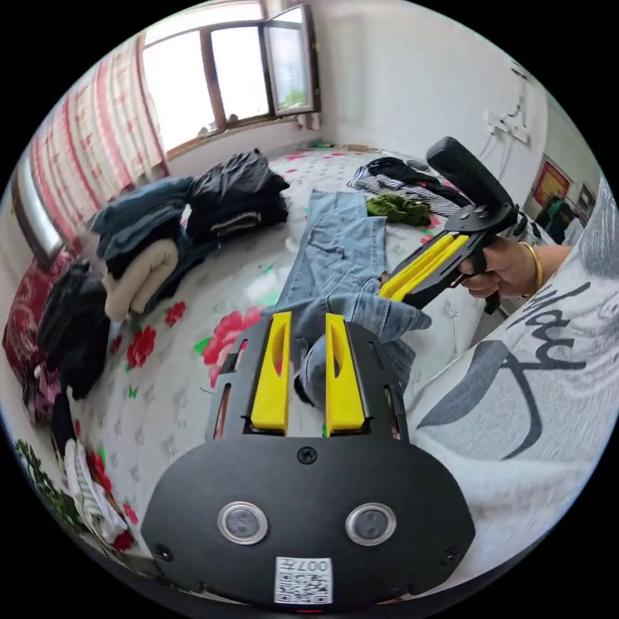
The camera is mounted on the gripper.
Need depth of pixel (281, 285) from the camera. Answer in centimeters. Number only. 52.0
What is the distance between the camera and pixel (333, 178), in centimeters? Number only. 97.7
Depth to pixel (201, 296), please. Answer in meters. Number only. 0.535
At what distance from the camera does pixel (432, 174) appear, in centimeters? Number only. 101.9
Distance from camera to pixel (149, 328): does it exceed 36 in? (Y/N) N
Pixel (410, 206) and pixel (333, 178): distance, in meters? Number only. 0.621
